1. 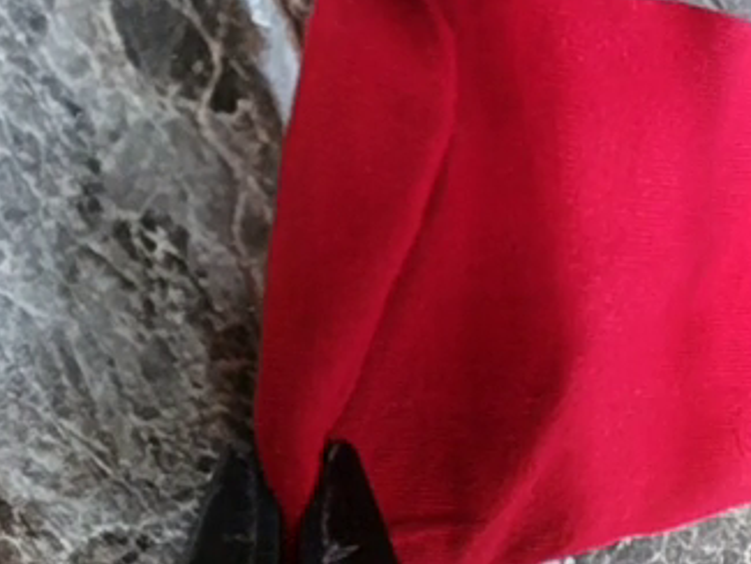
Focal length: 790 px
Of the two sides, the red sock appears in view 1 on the right.
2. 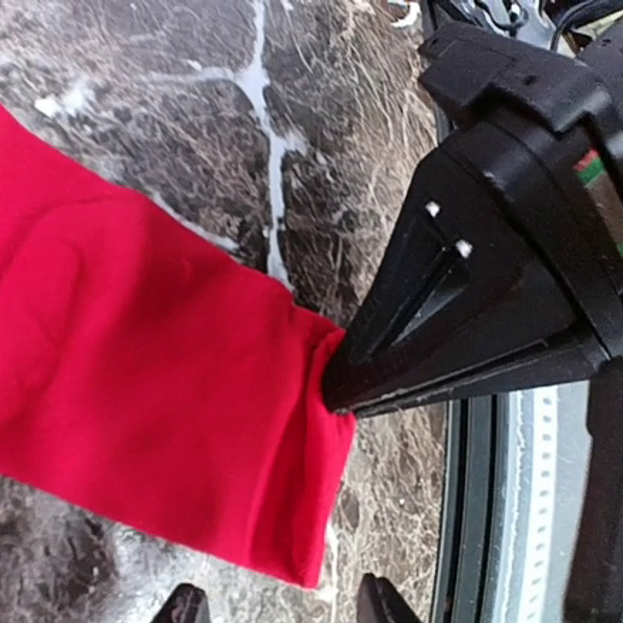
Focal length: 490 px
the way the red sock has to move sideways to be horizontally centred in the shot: right.
